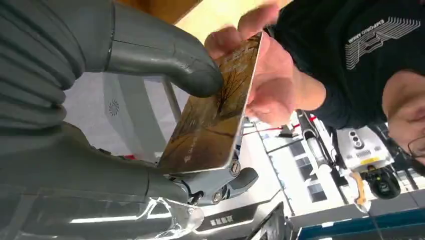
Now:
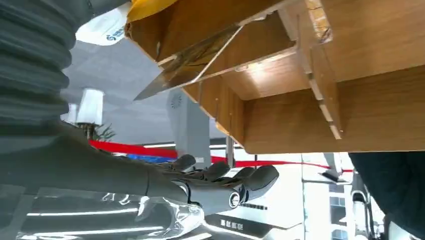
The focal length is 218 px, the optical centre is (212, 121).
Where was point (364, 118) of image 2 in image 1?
out of view
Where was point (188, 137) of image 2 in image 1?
[139, 137]
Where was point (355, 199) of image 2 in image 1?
[307, 138]
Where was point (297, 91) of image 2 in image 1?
out of view
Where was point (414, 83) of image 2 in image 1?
out of view
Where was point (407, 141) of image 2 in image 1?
out of view
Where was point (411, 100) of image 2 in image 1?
out of view
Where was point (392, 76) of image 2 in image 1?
out of view
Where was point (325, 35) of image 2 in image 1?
out of view
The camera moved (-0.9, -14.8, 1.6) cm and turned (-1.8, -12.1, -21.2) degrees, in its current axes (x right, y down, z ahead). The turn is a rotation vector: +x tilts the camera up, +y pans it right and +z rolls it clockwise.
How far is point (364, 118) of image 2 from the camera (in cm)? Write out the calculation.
In image 1: out of view, so can't triangulate
Depth by eye: about 17.6 cm
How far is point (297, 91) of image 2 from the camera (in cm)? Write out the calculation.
In image 1: out of view, so can't triangulate
Depth by eye: about 21.8 cm
